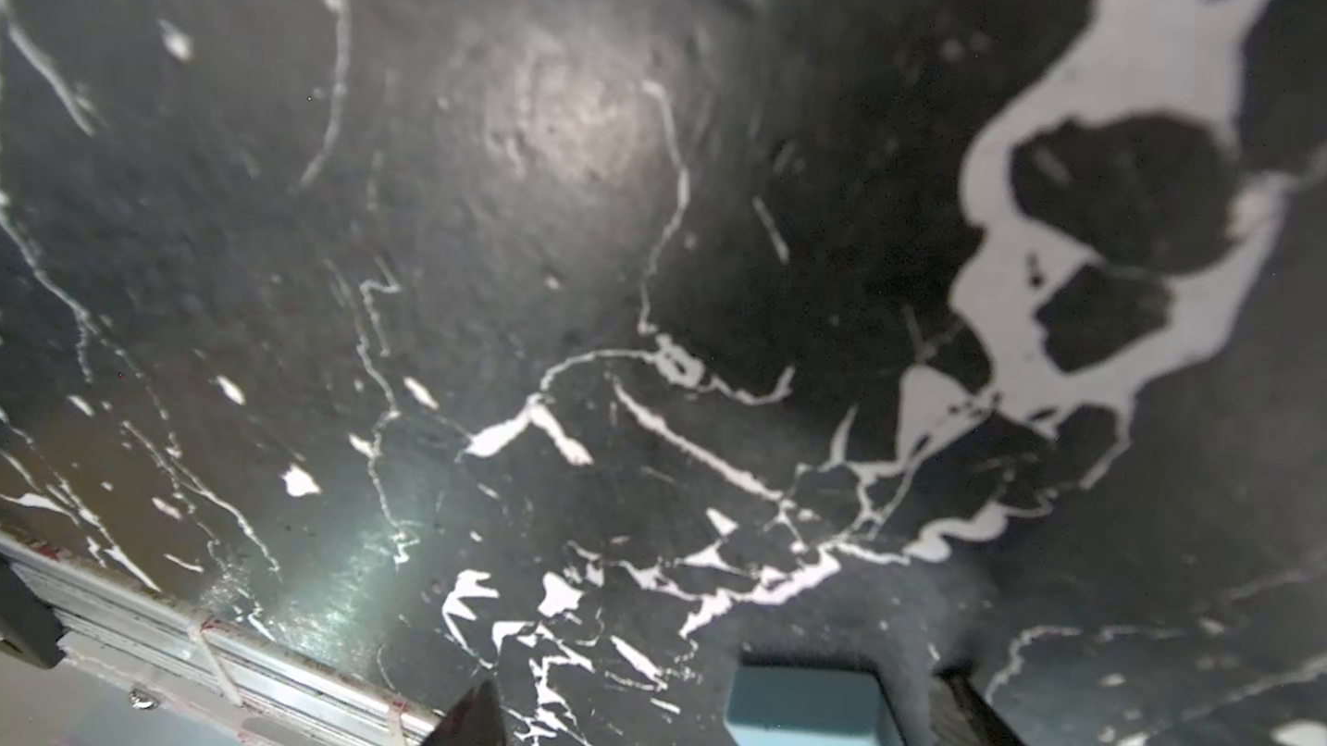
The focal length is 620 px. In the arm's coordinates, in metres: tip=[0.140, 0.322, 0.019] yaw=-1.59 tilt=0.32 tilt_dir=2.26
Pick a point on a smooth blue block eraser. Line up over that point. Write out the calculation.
Smooth blue block eraser: pixel (809, 721)
Spot straight below the gripper: (745, 650)
Gap right in the picture ~ 0.012 m
Gap up in the picture ~ -0.002 m
Picture right, in the arm's axes = (cos(yaw), sin(yaw)) = (cos(-1.59), sin(-1.59)) = (-0.019, -1.000)
Picture up, in the arm's axes = (-sin(yaw), cos(yaw)) = (1.000, -0.019)
Move = gap right * picture right + gap up * picture up = 0.012 * (-0.019, -1.000) + (-0.002) * (1.000, -0.019) = (-0.002, -0.012) m
New position = tip + move = (0.140, 0.322) + (-0.002, -0.012) = (0.138, 0.310) m
Distance to move = sqrt((-0.002)**2 + (-0.012)**2) = 0.012 m
Lined up already (within 0.02 m)? 0.012 < 0.02, so yes
